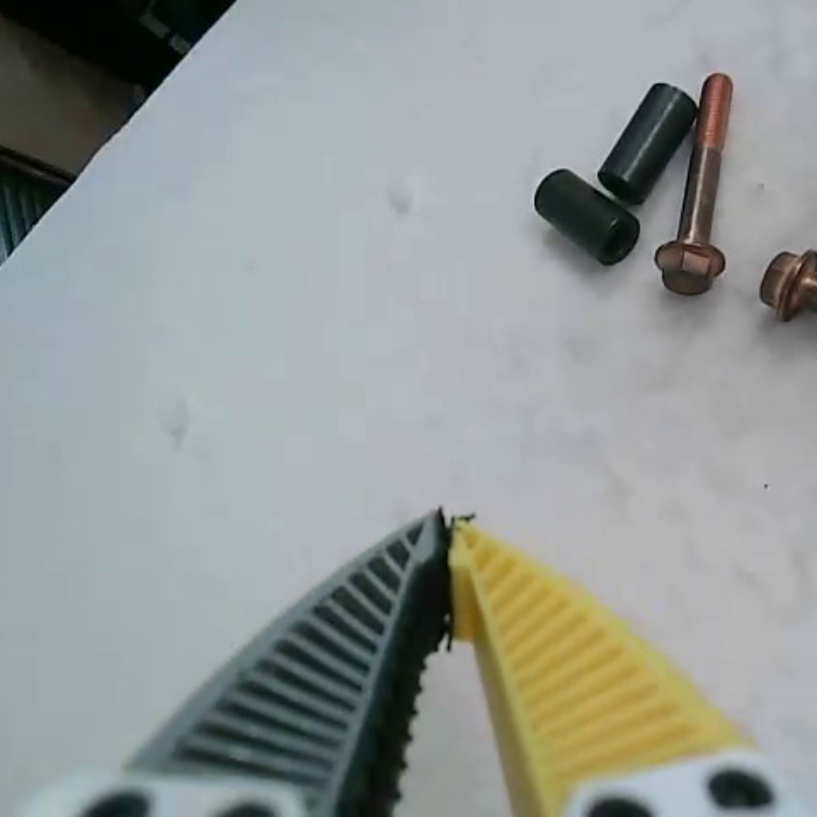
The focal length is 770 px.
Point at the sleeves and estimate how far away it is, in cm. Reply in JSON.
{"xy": [620, 171], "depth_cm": 25.6}
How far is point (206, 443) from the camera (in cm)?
36.5
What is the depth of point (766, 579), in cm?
20.4
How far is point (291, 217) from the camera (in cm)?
38.0
